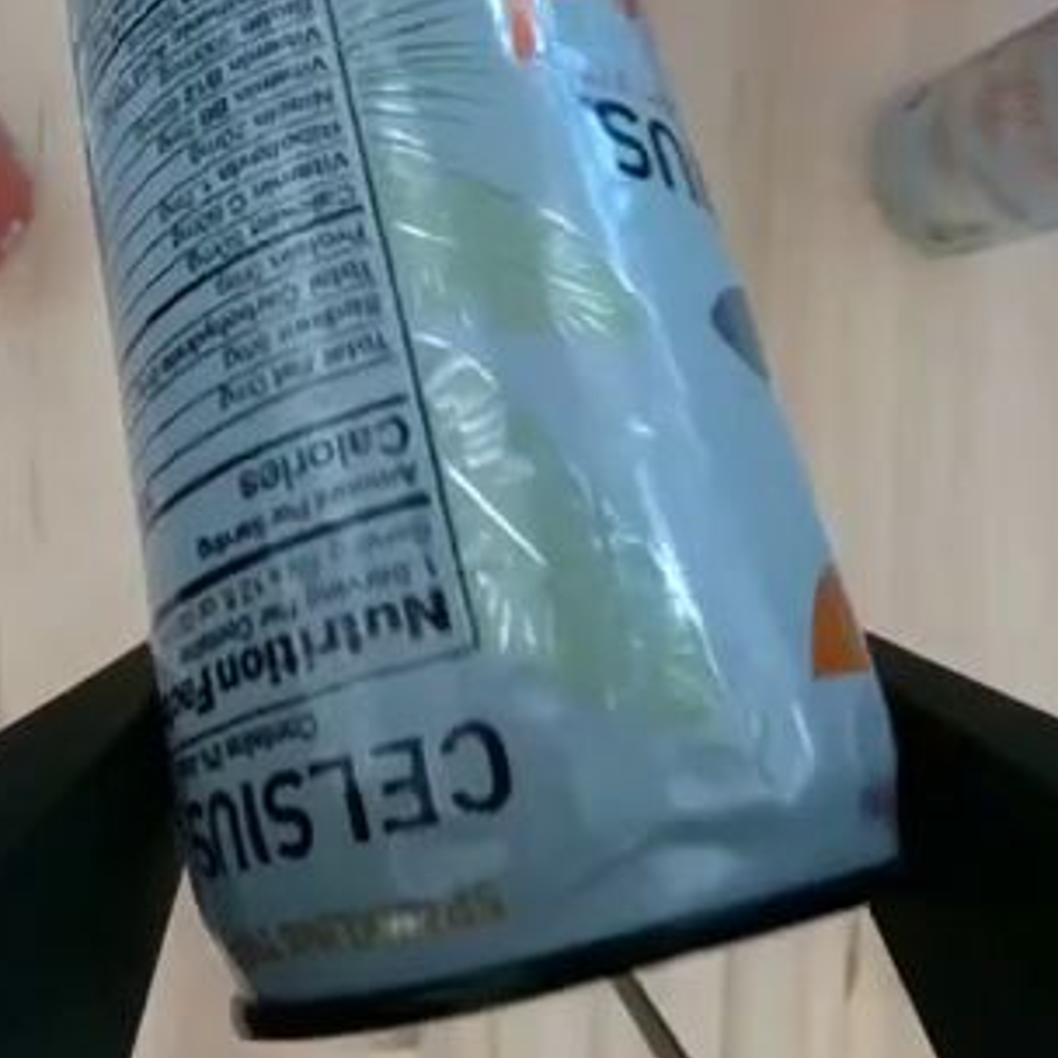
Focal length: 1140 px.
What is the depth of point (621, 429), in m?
0.08
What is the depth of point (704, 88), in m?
0.36
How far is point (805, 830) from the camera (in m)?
0.07
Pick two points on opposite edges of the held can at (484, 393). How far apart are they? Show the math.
Physical size ≈ 5.1 cm
Edges: (128, 453), (757, 349)
Size in the image = √((757 − 128)² + (453 − 349)²) = 638 px
